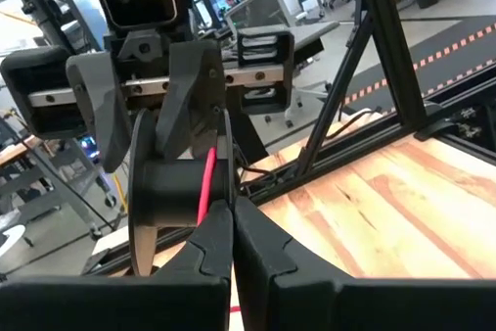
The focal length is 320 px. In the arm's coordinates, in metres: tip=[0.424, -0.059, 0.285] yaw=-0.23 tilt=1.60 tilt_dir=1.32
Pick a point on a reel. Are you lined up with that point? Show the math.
Reel: pixel (172, 194)
Going straight down, the gripper lands: below the image
Gap right in the image ≈ -0.019 m
Gap up in the image ≈ 0.012 m
Image right, in the arm's axes = (cos(yaw), sin(yaw)) = (cos(-0.23), sin(-0.23)) = (0.974, -0.228)
Image up, in the arm's axes = (-sin(yaw), cos(yaw)) = (0.228, 0.974)
Move = gap right * image right + gap up * image up = -0.019 * (0.974, -0.228) + 0.012 * (0.228, 0.974) = (-0.016, 0.016) m
Goal = tip + move = (0.424, -0.059) + (-0.016, 0.016) = (0.408, -0.043) m
Length of the move = sqrt((-0.016)^2 + 0.016^2) = 0.023 m
Lined up (within 0.02 m)? 0.023 >= 0.02, so no
